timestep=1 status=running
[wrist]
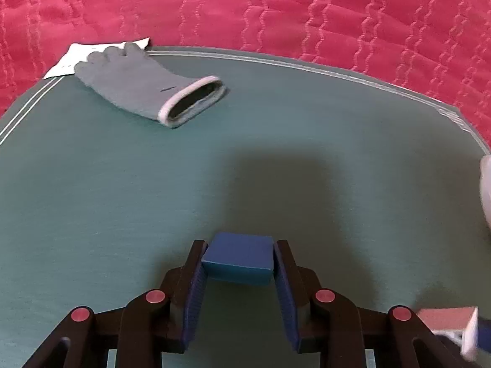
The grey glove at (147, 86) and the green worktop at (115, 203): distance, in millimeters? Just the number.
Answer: 130
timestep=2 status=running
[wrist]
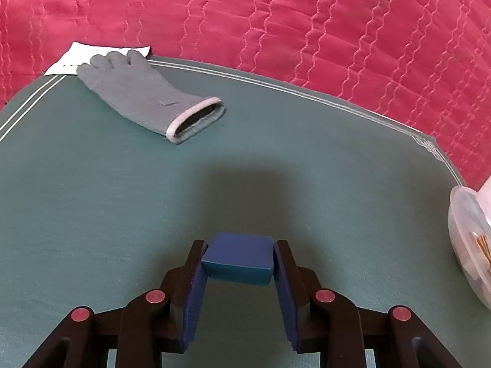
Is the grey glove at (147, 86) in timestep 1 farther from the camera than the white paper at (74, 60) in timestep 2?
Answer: nope
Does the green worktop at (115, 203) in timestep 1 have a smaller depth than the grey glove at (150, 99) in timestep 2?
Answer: yep
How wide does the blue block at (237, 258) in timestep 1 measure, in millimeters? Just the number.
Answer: 31
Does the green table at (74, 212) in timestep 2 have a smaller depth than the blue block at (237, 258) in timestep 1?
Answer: nope
